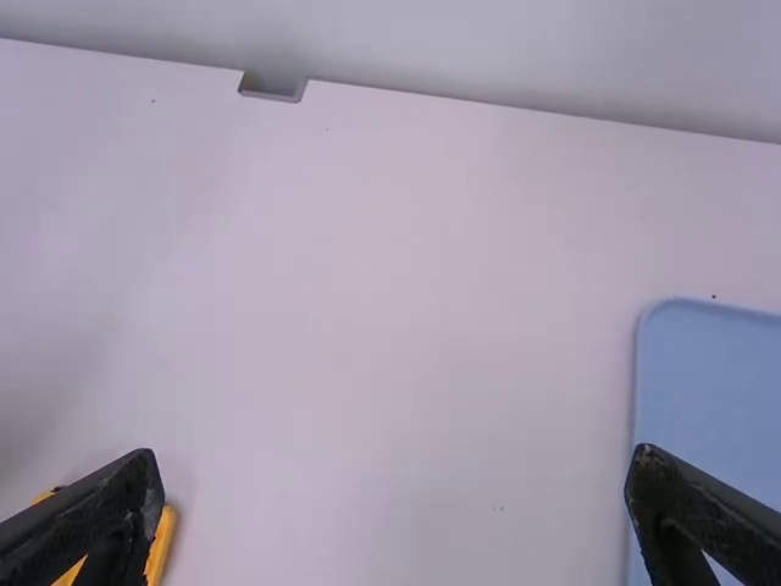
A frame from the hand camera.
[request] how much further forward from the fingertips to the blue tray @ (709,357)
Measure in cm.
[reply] Still 23.0 centimeters.
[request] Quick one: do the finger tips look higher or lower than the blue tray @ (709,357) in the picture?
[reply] In the picture, the finger tips appear lower than the blue tray @ (709,357).
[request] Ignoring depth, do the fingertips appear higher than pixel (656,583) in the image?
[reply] Yes.
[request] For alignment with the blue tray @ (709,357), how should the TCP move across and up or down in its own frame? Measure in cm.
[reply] Move the gripper 23.5 centimeters right and 12.1 centimeters down.
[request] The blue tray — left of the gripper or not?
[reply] No
